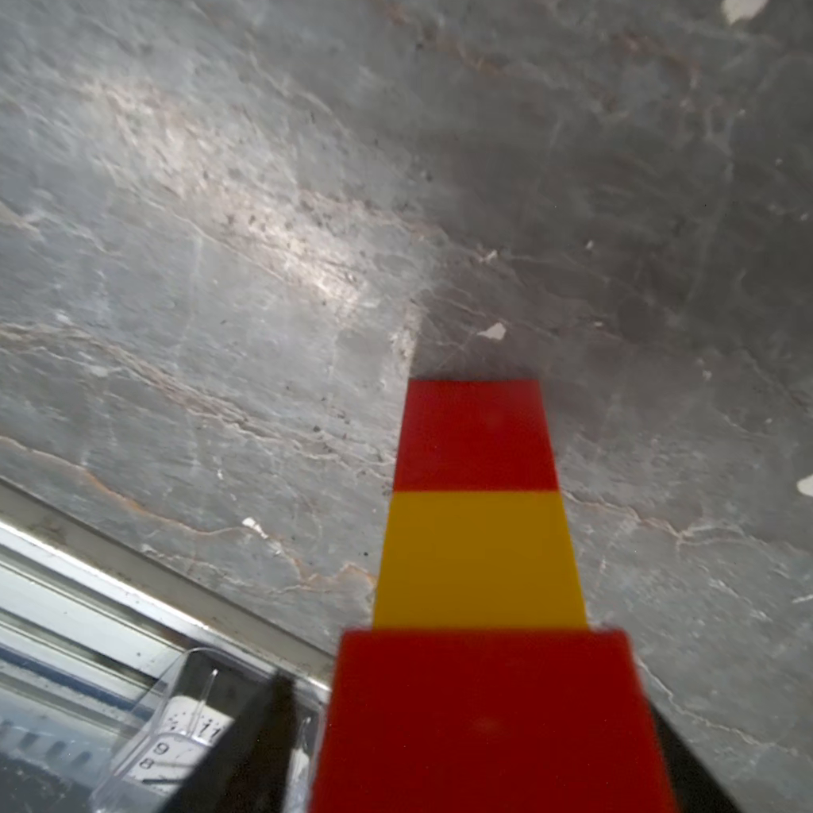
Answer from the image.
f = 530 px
Query: How deep is the clock at <173, 741> relative to the fingertips, in the gripper's pointing direction?
Result: Something like 5.1 centimetres.
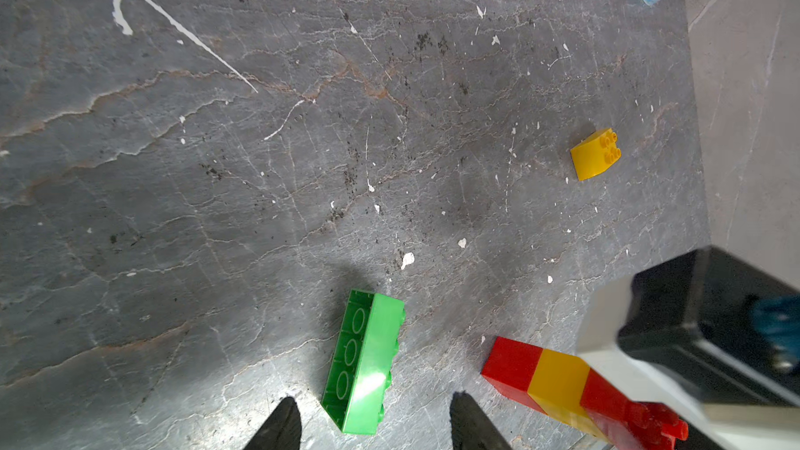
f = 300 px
Query: How deep is the green brick at <364, 363> relative to the fingertips, in the gripper's pointing direction?
Result: Something like 4.4 centimetres.
